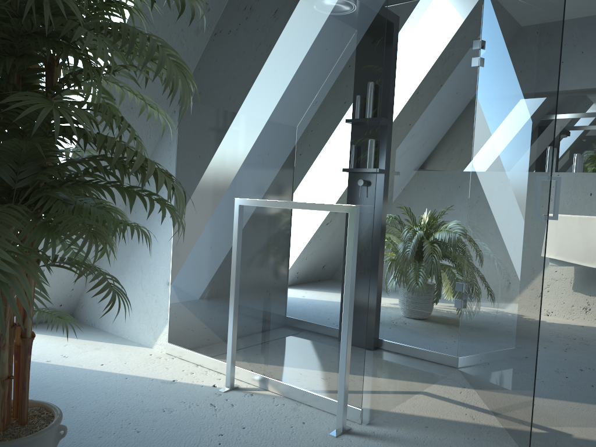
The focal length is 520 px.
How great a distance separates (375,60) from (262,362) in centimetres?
140

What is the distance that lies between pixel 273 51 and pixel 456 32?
114 centimetres

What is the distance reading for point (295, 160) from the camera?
224 centimetres

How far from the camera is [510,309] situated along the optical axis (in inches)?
82.0

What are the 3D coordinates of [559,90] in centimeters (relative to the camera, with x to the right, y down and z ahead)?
(220, -112, 435)

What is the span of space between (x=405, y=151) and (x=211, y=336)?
1513mm

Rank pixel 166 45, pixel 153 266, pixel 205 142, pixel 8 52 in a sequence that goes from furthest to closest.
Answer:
pixel 153 266
pixel 205 142
pixel 8 52
pixel 166 45

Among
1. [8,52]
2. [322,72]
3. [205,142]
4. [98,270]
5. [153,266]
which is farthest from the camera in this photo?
[153,266]

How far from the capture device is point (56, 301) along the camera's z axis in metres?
3.22

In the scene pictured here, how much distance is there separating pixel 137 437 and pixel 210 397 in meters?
0.45

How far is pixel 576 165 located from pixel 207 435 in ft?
12.5

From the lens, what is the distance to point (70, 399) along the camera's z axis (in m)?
2.12

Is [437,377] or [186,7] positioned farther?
[437,377]

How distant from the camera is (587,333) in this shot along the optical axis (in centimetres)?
385

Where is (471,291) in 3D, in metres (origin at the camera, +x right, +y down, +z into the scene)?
(0.89, 0.35, 2.64)

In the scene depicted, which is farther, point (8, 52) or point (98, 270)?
point (98, 270)

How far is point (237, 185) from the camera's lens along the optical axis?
2461 mm

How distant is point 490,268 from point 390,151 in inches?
39.8

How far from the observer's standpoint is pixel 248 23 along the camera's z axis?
241 cm

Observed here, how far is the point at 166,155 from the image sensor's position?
2790 mm

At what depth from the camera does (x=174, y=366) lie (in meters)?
2.59

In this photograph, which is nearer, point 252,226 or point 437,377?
point 252,226

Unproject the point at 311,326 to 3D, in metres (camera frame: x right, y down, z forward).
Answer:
(0.06, 0.44, 2.19)
